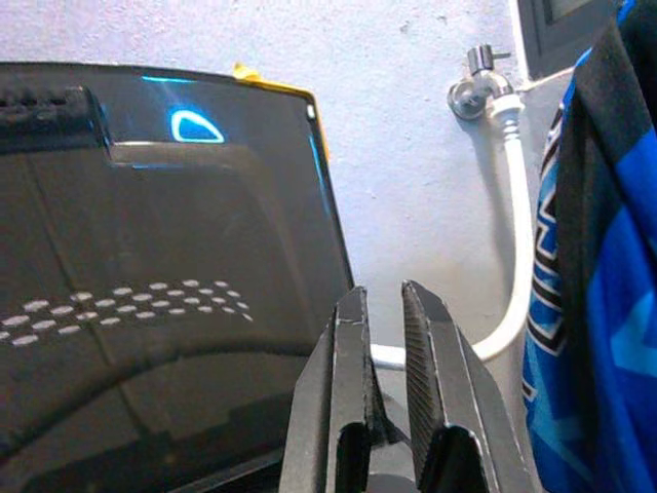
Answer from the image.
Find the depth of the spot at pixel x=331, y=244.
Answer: 35.9 cm
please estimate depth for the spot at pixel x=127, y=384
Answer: 30.3 cm
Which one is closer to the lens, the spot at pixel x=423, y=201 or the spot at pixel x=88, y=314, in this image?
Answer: the spot at pixel x=88, y=314
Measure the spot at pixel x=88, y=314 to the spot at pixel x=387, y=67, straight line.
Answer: 46.8 cm
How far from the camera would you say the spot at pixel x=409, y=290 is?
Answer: 10.9 cm
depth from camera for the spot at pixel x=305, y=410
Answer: 7.4 cm
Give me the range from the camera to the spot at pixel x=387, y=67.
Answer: 56.5 cm
